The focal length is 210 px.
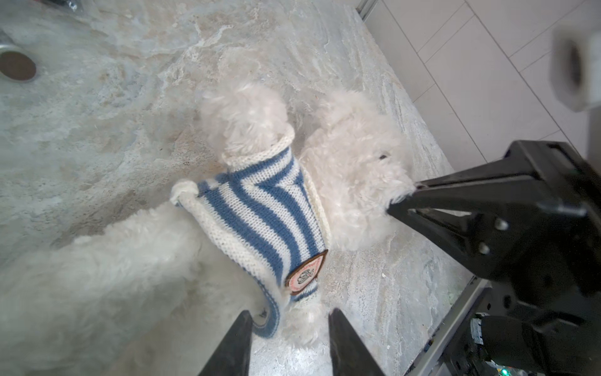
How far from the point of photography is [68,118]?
0.668ft

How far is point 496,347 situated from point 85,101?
1.965 ft

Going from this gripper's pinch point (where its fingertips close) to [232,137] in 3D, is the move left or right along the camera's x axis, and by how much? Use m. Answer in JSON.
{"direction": "left", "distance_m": 0.035}

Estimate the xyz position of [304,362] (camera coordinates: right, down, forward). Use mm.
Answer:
(15, 157, 218)

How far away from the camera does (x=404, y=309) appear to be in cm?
30.1

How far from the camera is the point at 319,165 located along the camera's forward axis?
0.553 feet

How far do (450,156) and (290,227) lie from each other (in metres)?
0.630

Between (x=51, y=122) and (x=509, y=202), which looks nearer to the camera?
(x=509, y=202)

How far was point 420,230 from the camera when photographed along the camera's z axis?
16.0 centimetres

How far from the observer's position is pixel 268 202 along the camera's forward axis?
0.136 metres

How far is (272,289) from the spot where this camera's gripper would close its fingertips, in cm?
3.2

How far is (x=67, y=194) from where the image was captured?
0.601 feet

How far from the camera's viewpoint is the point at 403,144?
0.181 m

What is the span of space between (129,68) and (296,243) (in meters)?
0.283

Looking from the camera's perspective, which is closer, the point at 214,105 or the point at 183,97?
the point at 214,105

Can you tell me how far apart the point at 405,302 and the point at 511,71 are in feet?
1.724

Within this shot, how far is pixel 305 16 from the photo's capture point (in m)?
0.477

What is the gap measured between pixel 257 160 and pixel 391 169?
100 mm

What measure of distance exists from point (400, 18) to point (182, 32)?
606mm

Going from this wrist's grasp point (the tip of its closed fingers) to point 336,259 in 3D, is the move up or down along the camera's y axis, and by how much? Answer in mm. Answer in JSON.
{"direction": "down", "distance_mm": 24}

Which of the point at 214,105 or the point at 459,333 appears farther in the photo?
the point at 459,333

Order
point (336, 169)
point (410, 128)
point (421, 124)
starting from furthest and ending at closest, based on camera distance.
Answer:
1. point (421, 124)
2. point (410, 128)
3. point (336, 169)

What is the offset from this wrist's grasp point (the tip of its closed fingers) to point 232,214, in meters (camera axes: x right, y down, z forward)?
(-0.035, -0.043, 0.034)

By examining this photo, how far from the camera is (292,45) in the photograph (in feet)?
1.355

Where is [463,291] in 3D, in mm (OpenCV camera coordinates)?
(308, 152, 372)

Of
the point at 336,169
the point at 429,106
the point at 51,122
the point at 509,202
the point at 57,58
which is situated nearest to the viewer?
the point at 509,202

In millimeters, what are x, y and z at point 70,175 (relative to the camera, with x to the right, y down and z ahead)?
(-197, -21, 189)
